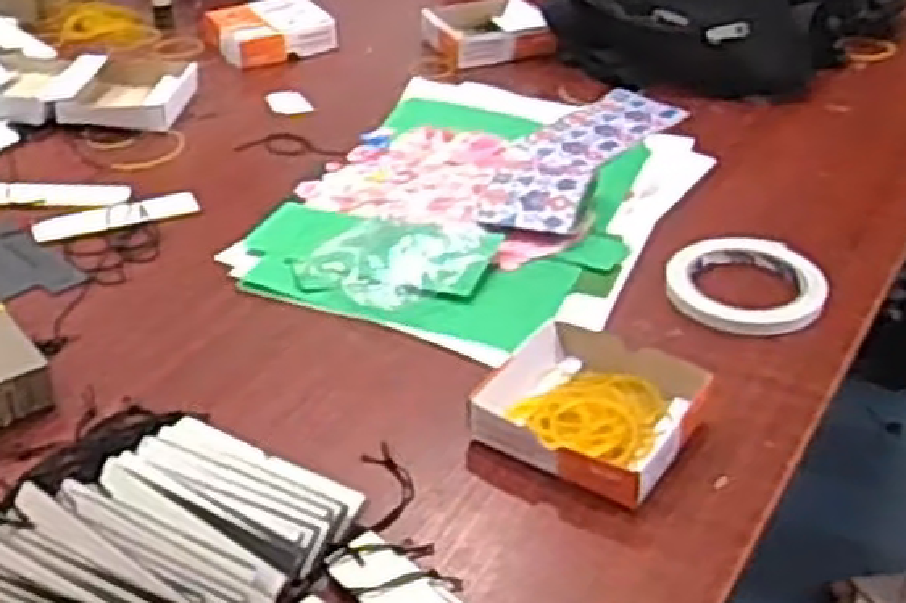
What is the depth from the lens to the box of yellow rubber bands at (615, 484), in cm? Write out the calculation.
Edges: (501, 366), (683, 446)
Actual span across the view ≈ 11.6 cm
Span in pixels = √((683 - 501)² + (446 - 366)²) = 199 px
Focal length ≈ 1160 px
Distance from the camera = focal length · actual span / span in pixels = 1160 · 11.6 / 199 = 67.6 cm
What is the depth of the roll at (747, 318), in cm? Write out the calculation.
Edges: (664, 284), (829, 285)
Actual span across the view ≈ 11.4 cm
Span in pixels = √((829 - 664)² + (285 - 284)²) = 165 px
Distance from the camera = focal length · actual span / span in pixels = 1160 · 11.4 / 165 = 80.1 cm
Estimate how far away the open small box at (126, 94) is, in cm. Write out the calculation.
Edges: (54, 103), (182, 113)
Actual span across the view ≈ 12.1 cm
Span in pixels = √((182 - 54)² + (113 - 103)²) = 128 px
Distance from the camera = focal length · actual span / span in pixels = 1160 · 12.1 / 128 = 109.7 cm
